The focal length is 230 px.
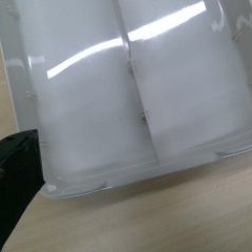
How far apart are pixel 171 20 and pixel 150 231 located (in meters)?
0.16

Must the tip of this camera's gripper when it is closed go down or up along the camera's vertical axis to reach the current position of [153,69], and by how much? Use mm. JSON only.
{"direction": "up", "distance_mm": 51}

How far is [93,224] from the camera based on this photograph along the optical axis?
171 millimetres

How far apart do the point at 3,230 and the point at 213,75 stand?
160 mm

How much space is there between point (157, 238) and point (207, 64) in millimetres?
135

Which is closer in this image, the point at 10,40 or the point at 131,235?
the point at 131,235

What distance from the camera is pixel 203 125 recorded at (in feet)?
0.55

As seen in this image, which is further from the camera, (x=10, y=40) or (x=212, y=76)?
(x=10, y=40)

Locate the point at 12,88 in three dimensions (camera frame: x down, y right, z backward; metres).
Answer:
(-0.030, -0.093, -0.187)

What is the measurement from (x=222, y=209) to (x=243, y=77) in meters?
0.10

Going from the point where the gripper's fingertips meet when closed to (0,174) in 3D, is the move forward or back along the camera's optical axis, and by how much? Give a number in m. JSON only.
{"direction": "back", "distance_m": 0.044}

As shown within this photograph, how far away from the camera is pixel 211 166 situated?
0.540 feet

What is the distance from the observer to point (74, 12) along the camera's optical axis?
18.7cm

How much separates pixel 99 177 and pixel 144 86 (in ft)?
0.26

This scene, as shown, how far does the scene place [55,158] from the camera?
178mm

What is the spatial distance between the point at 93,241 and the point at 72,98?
0.360ft

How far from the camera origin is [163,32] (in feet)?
0.58

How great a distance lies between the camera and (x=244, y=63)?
16.8 cm

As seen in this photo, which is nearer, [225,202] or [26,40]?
[225,202]

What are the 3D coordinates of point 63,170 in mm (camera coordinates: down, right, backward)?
(34, -48, -177)

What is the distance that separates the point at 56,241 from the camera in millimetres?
173

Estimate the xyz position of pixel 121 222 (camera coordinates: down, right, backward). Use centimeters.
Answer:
(7.2, -0.3, -16.8)

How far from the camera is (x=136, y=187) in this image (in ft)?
0.56

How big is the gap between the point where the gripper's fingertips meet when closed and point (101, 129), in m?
0.07

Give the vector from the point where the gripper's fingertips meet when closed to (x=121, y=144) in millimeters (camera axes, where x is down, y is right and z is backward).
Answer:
(6, -16, -60)
